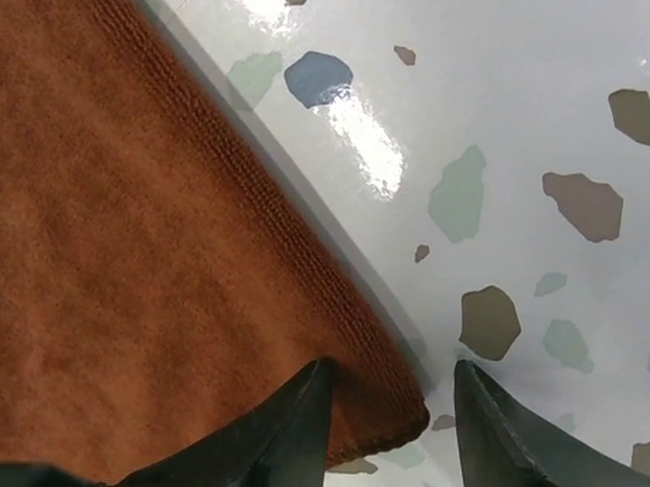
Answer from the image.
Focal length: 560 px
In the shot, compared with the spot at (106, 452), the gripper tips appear higher.
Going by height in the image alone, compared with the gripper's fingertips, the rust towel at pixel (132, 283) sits higher.
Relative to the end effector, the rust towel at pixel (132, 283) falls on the left.
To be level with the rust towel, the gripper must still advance 1 inch.
